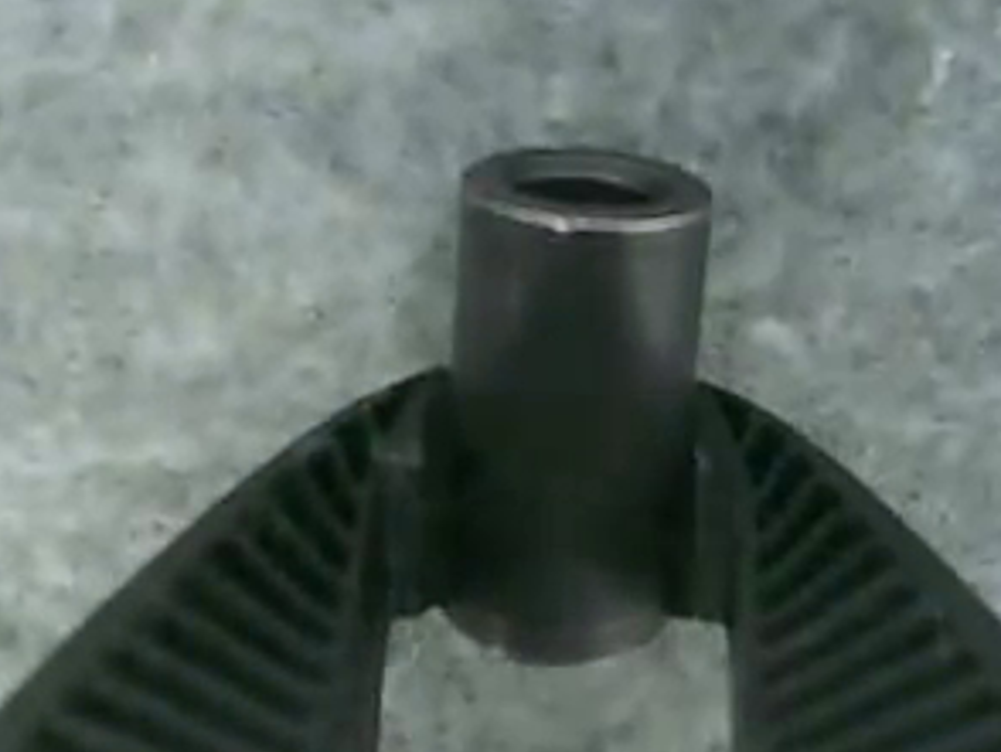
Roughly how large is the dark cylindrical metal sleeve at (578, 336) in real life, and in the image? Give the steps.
True size ≈ 3.9 cm
Edges: (561, 660), (589, 150)
Size in the image = √((589 - 561)² + (660 - 150)²) = 511 px
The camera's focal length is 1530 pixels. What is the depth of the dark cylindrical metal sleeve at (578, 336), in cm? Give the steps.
Depth = focal length · true size / size in the image = 1530 · 3.9 / 511 = 11.7 cm
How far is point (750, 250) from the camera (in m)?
0.133
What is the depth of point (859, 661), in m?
0.095
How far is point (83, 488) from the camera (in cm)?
13.2
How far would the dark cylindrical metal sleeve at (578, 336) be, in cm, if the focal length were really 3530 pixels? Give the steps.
Depth = focal length · true size / size in the image = 3530 · 3.9 / 511 = 26.9 cm
